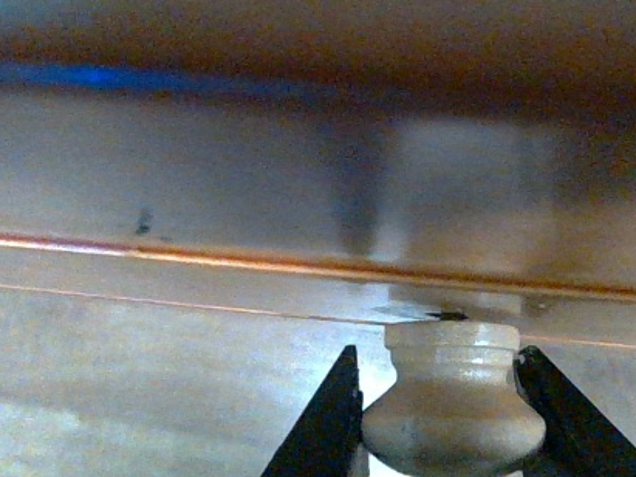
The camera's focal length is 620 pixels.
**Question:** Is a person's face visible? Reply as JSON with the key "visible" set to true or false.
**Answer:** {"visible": false}

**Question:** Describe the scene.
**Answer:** A pale, rounded knob sits between two black gripper fingers at the bottom of the photo. Behind it is a flat, worn-looking surface with long, nearly horizontal edges, some of them orange-brown. The upper part is darker, with a blue streak at the left.

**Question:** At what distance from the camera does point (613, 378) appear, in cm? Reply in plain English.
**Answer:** The distance between the lens and point (613, 378) is 39.0 centimetres.

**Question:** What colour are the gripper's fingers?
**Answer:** The gripper's fingers are black.

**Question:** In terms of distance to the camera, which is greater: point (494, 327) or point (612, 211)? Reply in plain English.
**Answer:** Comparing how far point (494, 327) and point (612, 211) are from the camera, the farther is point (494, 327).

